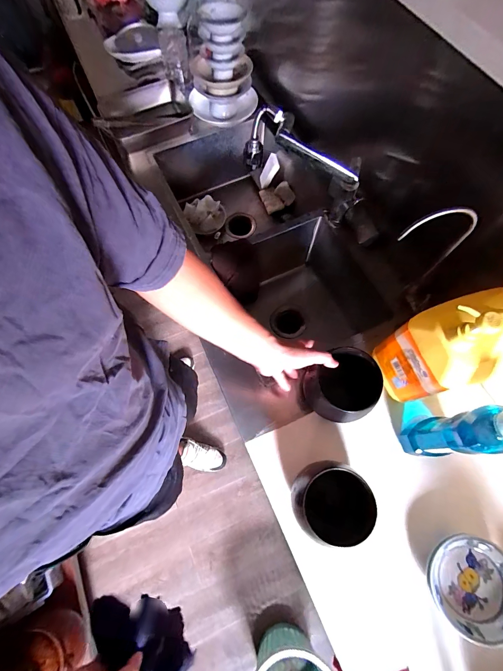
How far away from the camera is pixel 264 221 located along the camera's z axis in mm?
1065

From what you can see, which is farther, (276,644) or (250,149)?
(276,644)

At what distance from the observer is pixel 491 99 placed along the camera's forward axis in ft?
1.96

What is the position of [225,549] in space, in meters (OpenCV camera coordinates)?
(-0.111, 0.895, 1.257)

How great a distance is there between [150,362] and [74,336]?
237mm

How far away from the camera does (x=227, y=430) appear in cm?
143.5

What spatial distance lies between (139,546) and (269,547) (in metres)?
0.57

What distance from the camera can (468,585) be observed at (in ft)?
1.72

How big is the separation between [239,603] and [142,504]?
102.6cm

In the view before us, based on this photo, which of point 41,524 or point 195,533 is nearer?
point 41,524

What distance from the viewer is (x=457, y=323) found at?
1.483ft

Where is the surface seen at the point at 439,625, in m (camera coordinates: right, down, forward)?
(0.314, 0.487, 0.514)

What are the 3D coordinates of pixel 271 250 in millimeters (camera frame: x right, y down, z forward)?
(51, -229, 855)

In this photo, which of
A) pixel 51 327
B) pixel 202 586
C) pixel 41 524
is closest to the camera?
pixel 51 327

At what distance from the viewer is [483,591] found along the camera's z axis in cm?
52.1

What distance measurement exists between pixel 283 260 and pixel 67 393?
76.9 centimetres

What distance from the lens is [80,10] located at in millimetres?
1143

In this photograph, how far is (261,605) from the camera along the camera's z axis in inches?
47.83

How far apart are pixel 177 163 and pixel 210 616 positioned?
1.70 metres

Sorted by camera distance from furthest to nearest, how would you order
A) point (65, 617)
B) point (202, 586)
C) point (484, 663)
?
point (202, 586)
point (65, 617)
point (484, 663)

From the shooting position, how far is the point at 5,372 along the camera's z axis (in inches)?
7.29

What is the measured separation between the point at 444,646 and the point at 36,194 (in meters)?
0.81

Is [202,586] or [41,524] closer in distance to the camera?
[41,524]
